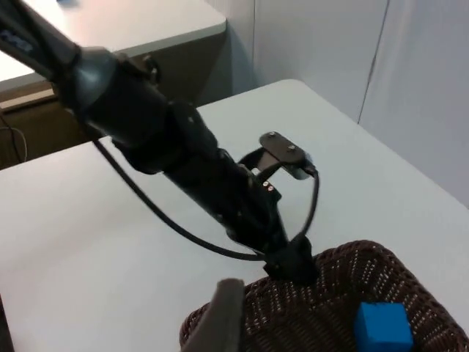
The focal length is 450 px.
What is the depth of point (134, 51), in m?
1.151
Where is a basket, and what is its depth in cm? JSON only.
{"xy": [289, 317], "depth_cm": 58.8}
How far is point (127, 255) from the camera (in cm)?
67.0
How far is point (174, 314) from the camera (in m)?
0.603
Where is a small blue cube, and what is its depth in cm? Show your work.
Position in the image: (382, 324)
Endpoints: (355, 327), (410, 327)
Size in pixels = 410 − 355 = 55 px
True size ≈ 6.4 cm
Depth = focal length × true size / size in pixels = 450 × 6.4 / 55 = 52.4 cm
